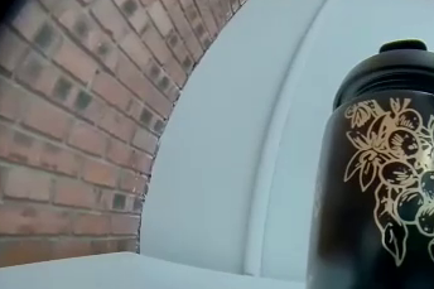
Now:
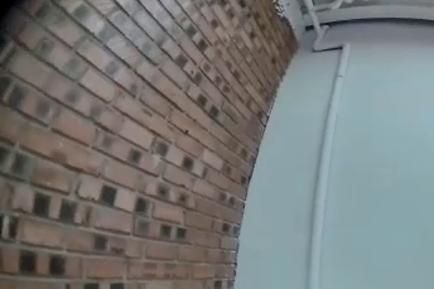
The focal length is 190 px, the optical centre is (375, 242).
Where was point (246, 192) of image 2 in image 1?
[186, 80]
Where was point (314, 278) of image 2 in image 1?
[263, 194]
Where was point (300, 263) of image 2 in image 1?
[244, 172]
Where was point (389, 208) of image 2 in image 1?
hidden
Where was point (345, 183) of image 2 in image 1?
[325, 80]
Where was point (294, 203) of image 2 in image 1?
[250, 94]
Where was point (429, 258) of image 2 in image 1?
hidden
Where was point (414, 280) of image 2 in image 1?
hidden
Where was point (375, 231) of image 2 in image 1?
hidden
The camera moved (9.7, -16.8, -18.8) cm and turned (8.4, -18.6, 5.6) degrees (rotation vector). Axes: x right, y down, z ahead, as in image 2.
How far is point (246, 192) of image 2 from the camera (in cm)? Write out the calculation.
In image 1: (186, 80)
Lens distortion: too large to triangulate
Estimated depth ≈ 77.4 cm
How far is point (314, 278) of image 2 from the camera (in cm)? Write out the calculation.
In image 1: (263, 194)
Lens distortion: too large to triangulate
Estimated depth ≈ 70.7 cm
